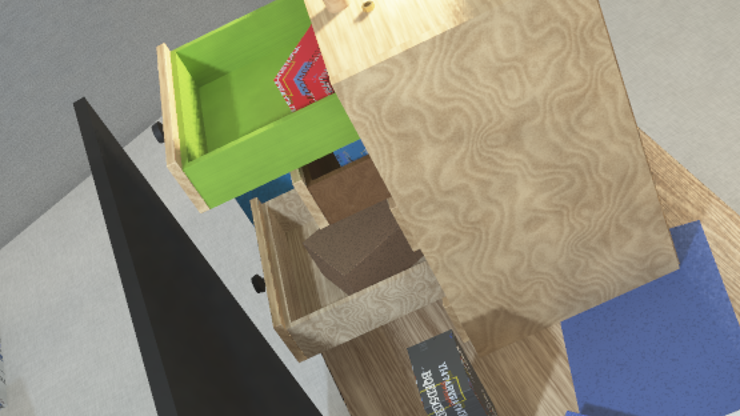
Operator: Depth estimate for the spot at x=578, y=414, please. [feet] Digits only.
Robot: 4.1
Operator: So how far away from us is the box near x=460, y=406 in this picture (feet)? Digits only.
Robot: 3.9
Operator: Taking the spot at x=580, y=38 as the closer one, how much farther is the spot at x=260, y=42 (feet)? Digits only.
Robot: 0.8
